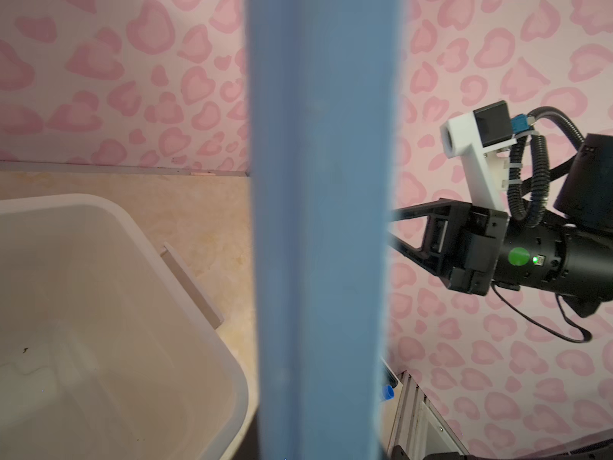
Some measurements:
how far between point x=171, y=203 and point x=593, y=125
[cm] I get 82.9 cm.
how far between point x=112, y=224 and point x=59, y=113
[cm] I get 30.6 cm.
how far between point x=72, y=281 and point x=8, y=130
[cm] I get 29.8 cm.
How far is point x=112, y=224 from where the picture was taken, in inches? Looks like 9.4 in.
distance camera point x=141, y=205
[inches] Its depth is about 19.0 in.
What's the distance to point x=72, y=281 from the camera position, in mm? I'd say 249 mm.
